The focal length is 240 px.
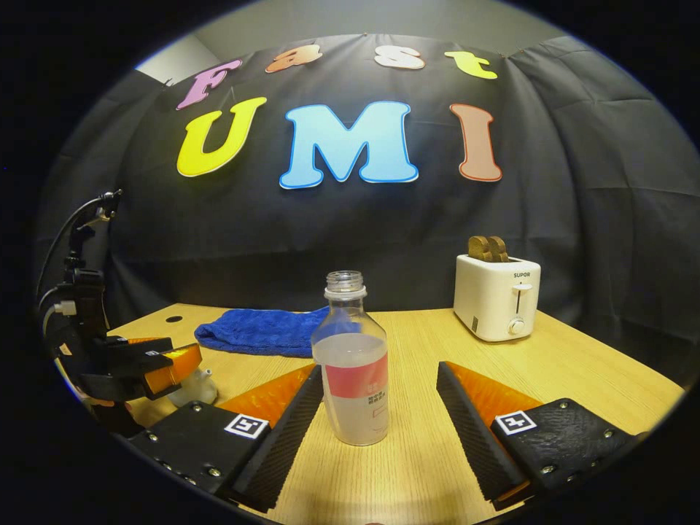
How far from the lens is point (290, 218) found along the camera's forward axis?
627 millimetres

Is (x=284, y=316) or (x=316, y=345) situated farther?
(x=284, y=316)

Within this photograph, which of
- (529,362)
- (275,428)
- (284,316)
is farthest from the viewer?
(284,316)

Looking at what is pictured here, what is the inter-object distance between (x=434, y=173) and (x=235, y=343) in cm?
67.0

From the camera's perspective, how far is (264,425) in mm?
65

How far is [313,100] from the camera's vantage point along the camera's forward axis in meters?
0.583

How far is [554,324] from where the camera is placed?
35.9 centimetres

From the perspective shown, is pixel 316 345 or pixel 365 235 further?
pixel 365 235

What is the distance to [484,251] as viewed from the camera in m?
0.405

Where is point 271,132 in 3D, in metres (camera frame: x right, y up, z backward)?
(-0.259, 0.461, -0.602)

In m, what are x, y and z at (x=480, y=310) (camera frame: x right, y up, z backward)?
(0.239, -0.100, -0.377)

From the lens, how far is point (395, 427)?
7.60 inches

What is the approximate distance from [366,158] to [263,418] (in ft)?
2.145

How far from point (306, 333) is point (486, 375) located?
0.321m

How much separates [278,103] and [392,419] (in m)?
0.949

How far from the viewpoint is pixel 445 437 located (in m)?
0.161

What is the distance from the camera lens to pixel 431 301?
2.016 ft

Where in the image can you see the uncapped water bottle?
(351, 379)
